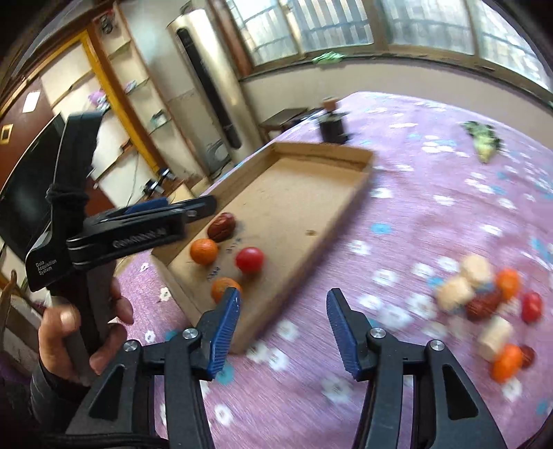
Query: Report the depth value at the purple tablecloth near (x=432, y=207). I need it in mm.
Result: The depth is 216 millimeters.
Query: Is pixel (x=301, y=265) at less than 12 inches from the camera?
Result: yes
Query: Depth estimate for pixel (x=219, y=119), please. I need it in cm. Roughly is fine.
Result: Depth: 164 centimeters.
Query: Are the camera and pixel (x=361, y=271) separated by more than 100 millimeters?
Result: yes
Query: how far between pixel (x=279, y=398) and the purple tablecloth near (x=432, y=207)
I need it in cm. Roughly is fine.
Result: Roughly 27 centimeters.
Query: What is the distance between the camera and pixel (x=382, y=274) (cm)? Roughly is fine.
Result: Roughly 19 centimeters from the viewpoint.
